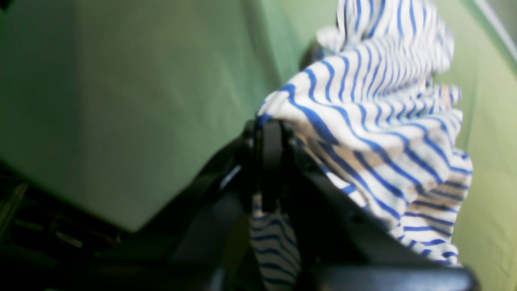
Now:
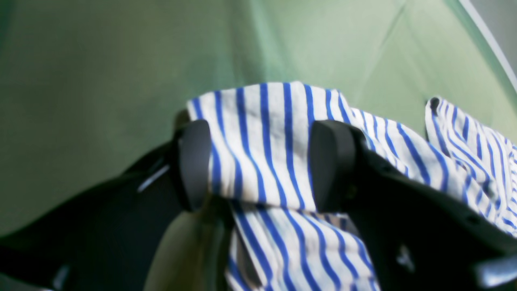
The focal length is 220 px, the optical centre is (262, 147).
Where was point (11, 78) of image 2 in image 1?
[113, 58]
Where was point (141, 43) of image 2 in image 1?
[190, 27]
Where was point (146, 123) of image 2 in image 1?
[202, 84]
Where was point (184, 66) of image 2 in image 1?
[223, 42]
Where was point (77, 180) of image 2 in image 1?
[165, 123]
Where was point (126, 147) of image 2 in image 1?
[192, 101]
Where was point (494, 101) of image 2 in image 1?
[490, 54]
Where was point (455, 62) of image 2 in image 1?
[449, 21]
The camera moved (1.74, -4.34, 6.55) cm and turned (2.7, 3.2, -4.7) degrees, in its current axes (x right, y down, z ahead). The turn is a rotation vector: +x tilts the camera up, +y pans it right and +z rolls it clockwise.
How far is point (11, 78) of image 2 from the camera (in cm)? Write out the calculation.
Match in image 1: (113, 58)
Lens distortion: too large to triangulate
Depth: about 14.1 cm
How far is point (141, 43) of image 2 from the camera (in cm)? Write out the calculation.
Match in image 1: (190, 27)
Lens distortion: small
Without the rotation = (190, 27) rotated by (-2.7, -3.2, 4.7) degrees = (188, 32)
Shift in x = 188 - 141 = 47 px
Pixels from centre = 188 - 262 = -74 px
Depth = (focal length * move right - pixels from centre * move ahead) / shift = (220 * 1.74 - (-74) * 6.55) / 47 = (382.8 - (-484.7)) / 47 = 867.5 / 47 = 18.5 cm
